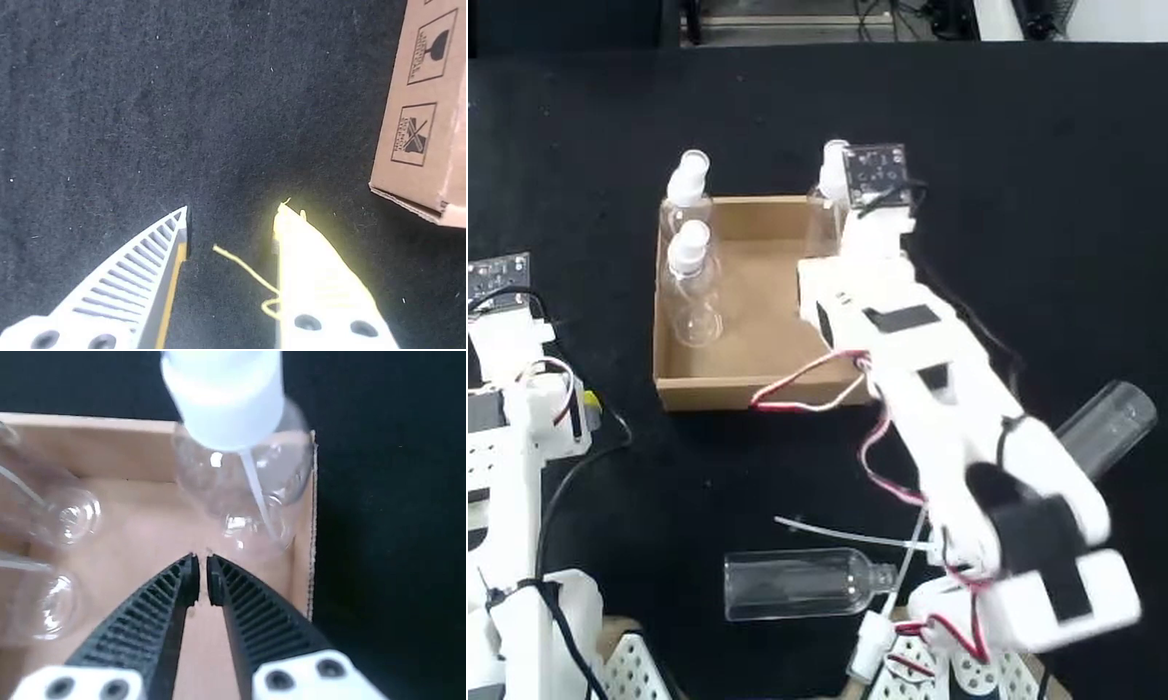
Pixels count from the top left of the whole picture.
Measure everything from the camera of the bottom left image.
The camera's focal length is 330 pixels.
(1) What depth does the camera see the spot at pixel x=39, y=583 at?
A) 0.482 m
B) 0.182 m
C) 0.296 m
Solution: B) 0.182 m
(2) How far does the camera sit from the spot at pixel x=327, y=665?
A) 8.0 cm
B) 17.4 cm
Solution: A) 8.0 cm
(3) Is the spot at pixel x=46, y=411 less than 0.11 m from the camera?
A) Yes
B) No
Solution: B) No
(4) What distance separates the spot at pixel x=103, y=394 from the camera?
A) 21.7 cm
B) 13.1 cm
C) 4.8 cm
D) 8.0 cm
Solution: A) 21.7 cm
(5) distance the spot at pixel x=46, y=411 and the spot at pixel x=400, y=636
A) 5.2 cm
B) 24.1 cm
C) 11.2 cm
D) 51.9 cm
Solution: B) 24.1 cm
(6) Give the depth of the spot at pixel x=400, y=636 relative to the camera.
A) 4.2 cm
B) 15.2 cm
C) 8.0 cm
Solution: B) 15.2 cm
